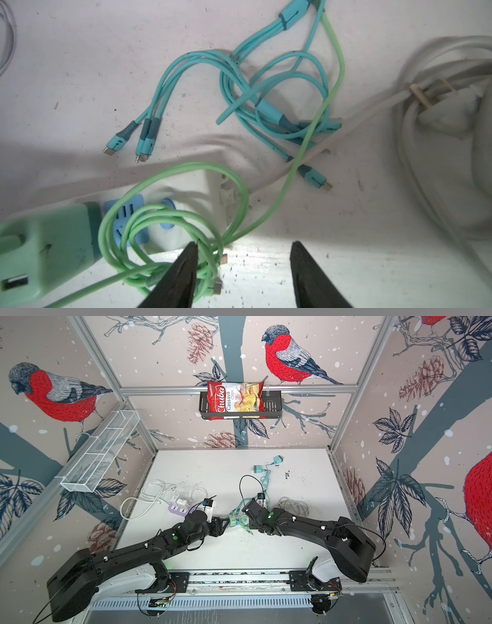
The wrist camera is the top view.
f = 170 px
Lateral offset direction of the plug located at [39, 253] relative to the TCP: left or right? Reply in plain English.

Left, no doubt.

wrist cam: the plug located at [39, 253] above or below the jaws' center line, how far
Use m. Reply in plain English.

Around 0.003 meters down, I think.

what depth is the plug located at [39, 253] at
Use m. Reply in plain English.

I'd say 0.096 meters.

